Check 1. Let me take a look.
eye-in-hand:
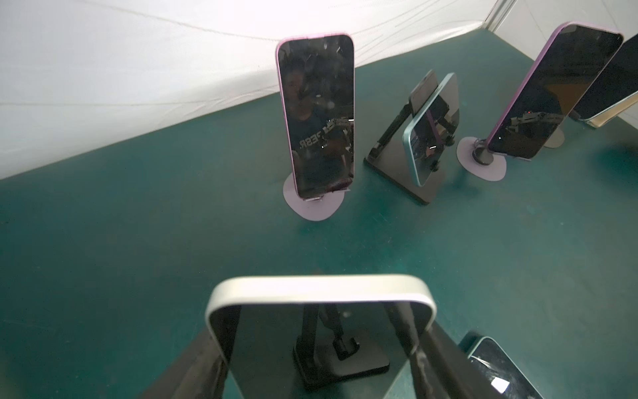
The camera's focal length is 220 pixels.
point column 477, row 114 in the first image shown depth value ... 17 inches
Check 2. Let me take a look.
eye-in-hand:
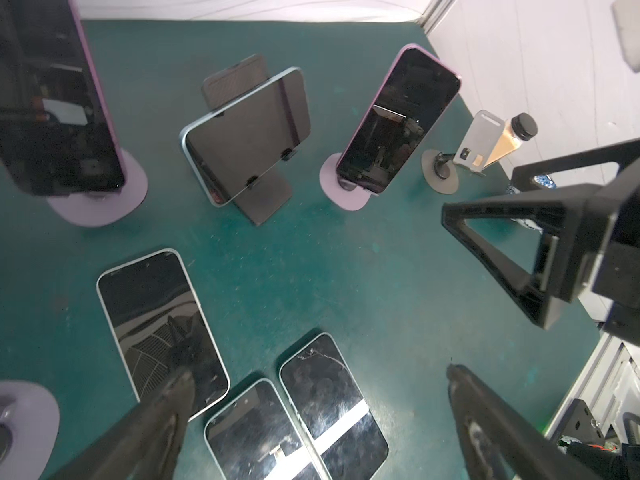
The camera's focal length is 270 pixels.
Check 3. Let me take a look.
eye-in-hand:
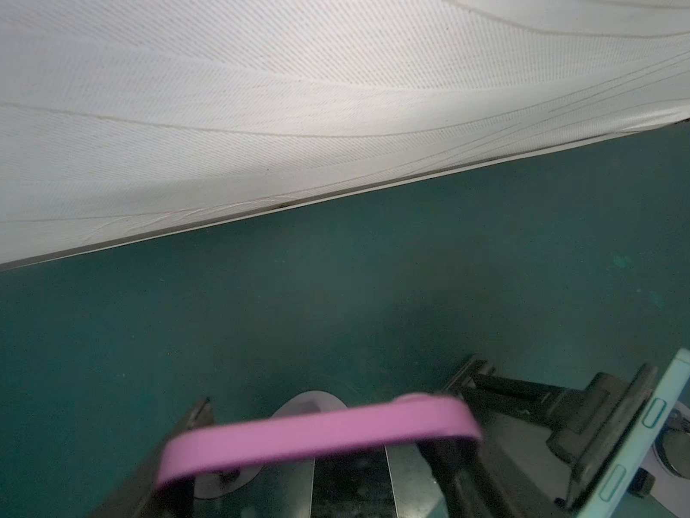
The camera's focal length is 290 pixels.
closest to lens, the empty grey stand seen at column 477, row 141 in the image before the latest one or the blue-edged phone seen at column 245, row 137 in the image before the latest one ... the blue-edged phone
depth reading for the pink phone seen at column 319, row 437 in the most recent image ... 2 inches
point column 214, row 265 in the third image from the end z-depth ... 10 inches
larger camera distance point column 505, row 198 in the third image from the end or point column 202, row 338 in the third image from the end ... point column 505, row 198 in the third image from the end
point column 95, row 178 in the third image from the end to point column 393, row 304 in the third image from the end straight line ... 16 inches
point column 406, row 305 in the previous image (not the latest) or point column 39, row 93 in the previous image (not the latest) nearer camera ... point column 39, row 93 in the previous image (not the latest)
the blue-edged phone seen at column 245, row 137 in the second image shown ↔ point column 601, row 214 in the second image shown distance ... 10 inches
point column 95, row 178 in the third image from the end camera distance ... 12 inches
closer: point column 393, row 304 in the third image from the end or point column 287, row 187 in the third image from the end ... point column 393, row 304 in the third image from the end
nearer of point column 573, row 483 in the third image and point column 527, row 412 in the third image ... point column 573, row 483 in the third image
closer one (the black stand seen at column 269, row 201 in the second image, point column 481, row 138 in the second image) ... the black stand seen at column 269, row 201 in the second image
